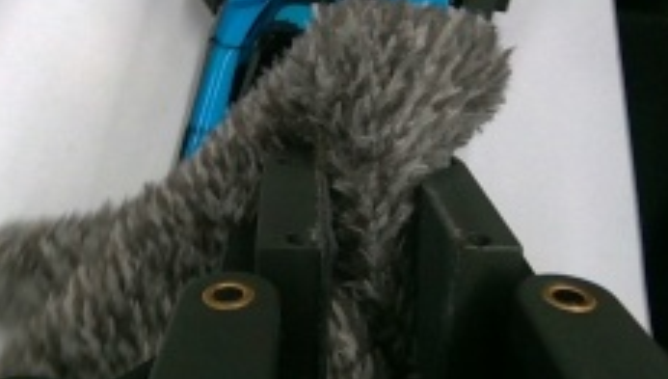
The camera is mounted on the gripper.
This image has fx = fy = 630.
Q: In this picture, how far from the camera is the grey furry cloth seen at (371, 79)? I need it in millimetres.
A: Its depth is about 94 millimeters.
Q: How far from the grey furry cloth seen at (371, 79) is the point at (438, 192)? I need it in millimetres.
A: Estimated: 20 millimeters.
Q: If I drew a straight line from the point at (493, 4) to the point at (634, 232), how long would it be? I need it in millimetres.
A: They're about 77 millimeters apart.
